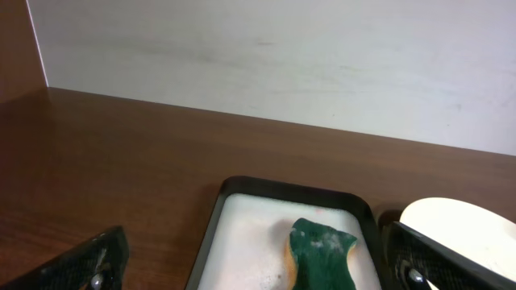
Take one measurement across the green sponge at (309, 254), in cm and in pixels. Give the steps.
Real size ≈ 6.2 cm
Edges: (285, 254), (347, 254)
Size in the image = 347 - 285 = 62 px
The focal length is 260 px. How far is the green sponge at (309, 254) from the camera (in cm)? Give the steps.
Depth = focal length × real size / size in the image = 260 × 6.2 / 62 = 26.0 cm
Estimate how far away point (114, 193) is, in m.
0.339
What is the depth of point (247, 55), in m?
0.540
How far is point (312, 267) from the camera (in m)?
0.242
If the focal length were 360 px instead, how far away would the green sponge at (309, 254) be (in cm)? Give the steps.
Depth = focal length × real size / size in the image = 360 × 6.2 / 62 = 36.0 cm
